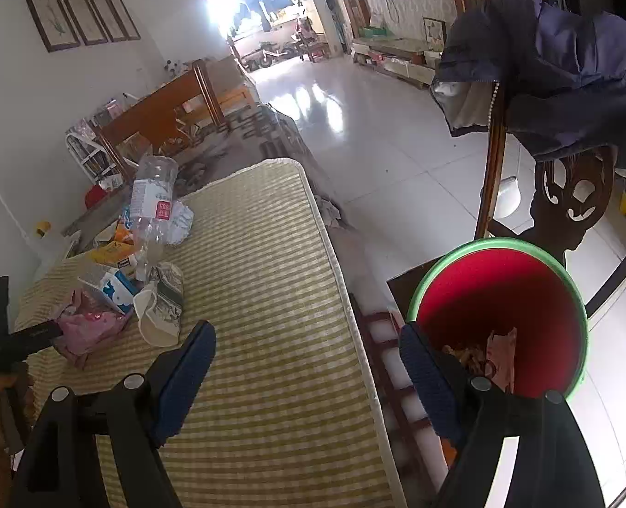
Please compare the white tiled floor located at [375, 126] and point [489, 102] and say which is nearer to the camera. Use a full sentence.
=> The nearer to the camera, of the white tiled floor located at [375, 126] and point [489, 102], is point [489, 102].
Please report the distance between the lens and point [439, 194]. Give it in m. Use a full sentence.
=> Point [439, 194] sits 1.353 meters from the camera.
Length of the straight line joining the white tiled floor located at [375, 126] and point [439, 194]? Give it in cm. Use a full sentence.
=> Measured point to point, the white tiled floor located at [375, 126] and point [439, 194] are 93.7 centimeters apart.
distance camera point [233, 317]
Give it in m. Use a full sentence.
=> Relative to the camera, point [233, 317] sits at a depth of 0.282 meters.
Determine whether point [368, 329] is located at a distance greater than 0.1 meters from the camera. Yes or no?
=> Yes
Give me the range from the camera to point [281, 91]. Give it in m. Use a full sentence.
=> Point [281, 91] appears at a camera distance of 3.331 meters.
